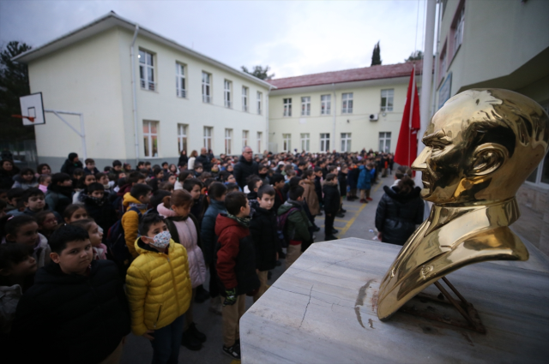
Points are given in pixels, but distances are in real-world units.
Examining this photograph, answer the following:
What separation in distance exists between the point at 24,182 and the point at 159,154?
330 inches

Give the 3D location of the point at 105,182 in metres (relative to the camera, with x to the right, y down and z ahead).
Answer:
(-3.12, 0.02, 4.70)

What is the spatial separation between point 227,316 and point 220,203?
133 cm

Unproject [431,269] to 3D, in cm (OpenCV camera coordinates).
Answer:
(67, 37, 108)

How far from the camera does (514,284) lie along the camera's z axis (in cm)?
154

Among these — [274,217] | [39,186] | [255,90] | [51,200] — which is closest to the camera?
[274,217]

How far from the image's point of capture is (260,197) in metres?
3.04

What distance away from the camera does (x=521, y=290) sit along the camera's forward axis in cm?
146

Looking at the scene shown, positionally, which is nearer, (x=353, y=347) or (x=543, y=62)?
(x=353, y=347)

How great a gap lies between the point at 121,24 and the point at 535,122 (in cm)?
1384

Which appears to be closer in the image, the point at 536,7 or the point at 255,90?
the point at 536,7

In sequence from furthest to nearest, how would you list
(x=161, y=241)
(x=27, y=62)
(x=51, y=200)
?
(x=27, y=62)
(x=51, y=200)
(x=161, y=241)

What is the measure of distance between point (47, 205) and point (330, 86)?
21761 millimetres

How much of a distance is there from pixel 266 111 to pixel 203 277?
20.6 meters

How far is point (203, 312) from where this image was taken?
311cm

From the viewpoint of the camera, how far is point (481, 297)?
4.56 ft

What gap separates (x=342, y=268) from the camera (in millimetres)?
1749

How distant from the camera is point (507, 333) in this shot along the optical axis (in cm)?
112

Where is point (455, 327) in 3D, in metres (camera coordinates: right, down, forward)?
(0.84, 0.68, 1.18)

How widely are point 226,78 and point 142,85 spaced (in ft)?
21.3

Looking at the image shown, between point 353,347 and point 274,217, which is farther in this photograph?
point 274,217

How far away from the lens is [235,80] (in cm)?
1831

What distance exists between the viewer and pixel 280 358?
3.41 ft
